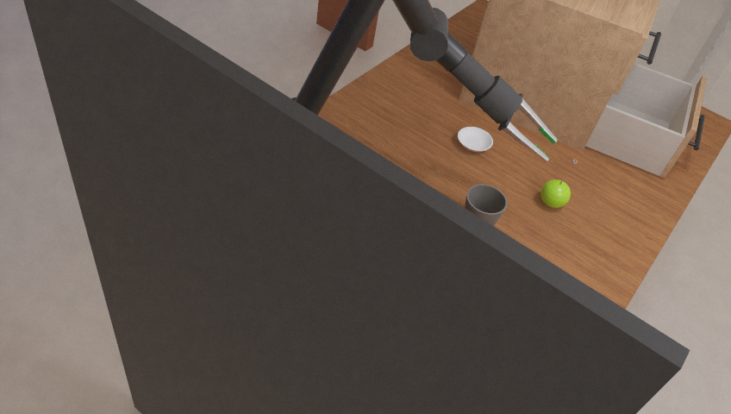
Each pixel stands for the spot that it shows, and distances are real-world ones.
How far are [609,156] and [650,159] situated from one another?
0.292 feet

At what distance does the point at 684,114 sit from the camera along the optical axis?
147.0 centimetres

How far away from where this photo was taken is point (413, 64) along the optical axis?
1660 millimetres

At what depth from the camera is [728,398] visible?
1.858 meters

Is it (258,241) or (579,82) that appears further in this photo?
(579,82)

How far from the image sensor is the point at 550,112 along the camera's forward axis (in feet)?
4.885

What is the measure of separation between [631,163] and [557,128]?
0.609 feet

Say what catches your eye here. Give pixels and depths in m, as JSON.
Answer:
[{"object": "bowl", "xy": [475, 139], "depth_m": 1.484}]

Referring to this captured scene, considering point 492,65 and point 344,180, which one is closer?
point 344,180

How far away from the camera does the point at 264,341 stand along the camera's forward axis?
89.3cm

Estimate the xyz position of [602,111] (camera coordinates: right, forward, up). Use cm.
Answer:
(52.4, 142.9, 21.0)

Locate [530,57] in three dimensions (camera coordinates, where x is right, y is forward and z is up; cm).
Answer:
(36.3, 142.5, 32.9)

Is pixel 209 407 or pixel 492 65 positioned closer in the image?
pixel 209 407

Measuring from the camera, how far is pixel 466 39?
177.7cm

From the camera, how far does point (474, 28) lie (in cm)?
181.9

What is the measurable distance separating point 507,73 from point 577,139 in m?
0.225

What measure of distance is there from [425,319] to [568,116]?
992 mm

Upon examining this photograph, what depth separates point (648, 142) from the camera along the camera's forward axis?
1.440m
